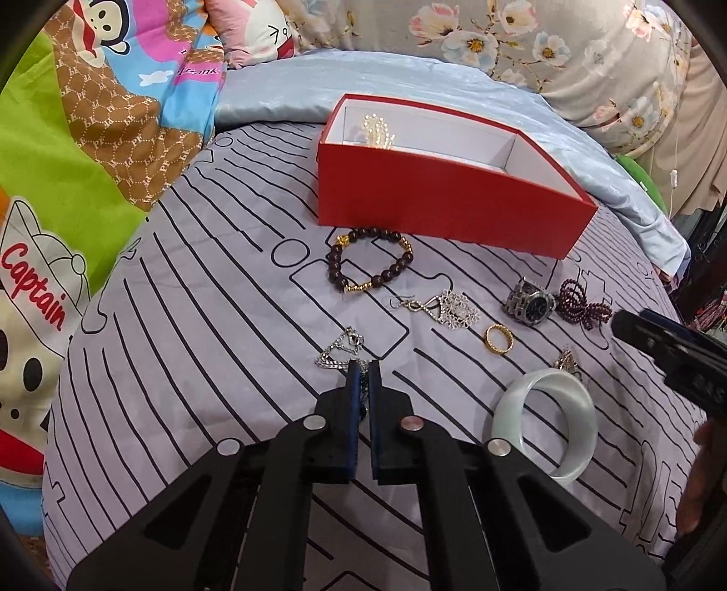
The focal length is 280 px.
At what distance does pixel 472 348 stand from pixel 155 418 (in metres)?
0.18

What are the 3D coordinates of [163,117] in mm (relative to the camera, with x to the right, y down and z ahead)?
(-291, -259, 267)

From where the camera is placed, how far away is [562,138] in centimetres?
47.1

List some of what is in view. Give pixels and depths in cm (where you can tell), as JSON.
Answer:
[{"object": "silver chain", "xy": [339, 353]}, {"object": "red box", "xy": [445, 214], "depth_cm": 19.0}, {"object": "striped bedsheet", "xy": [191, 328], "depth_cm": 13.9}]

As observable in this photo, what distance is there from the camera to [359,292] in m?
0.17

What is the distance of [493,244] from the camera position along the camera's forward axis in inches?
8.27

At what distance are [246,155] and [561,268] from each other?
1.141ft

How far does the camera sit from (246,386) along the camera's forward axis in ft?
0.42

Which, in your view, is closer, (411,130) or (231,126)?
(411,130)

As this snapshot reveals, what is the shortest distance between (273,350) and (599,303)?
9.80 inches

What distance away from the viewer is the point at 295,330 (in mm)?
150

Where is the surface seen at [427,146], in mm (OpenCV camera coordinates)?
(81, -188, 310)

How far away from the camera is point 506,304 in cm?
17.3

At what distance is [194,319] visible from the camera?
0.466 feet

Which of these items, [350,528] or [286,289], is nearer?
[350,528]

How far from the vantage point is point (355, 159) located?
0.524 ft

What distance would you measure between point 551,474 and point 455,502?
122 millimetres

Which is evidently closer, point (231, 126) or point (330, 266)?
point (330, 266)
